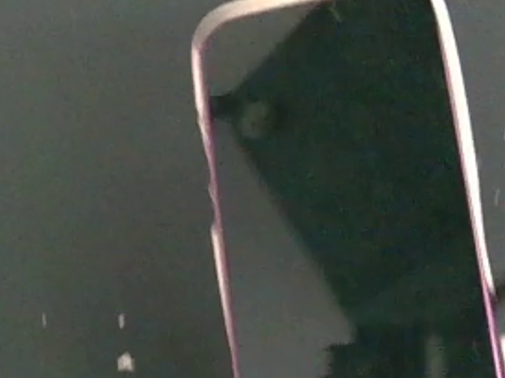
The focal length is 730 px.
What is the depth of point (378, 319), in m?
0.200
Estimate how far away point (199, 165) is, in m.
0.344
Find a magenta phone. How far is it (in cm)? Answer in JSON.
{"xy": [352, 268], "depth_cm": 20.3}
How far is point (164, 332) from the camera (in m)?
0.300
